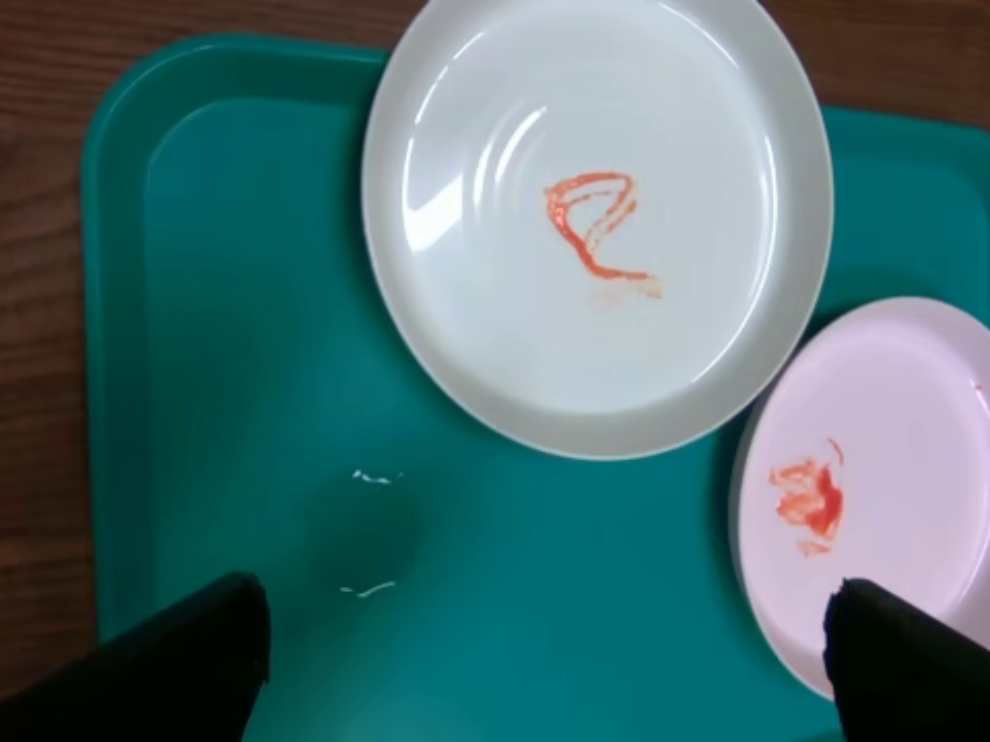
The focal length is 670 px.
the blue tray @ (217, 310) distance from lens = 223 mm
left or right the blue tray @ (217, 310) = left
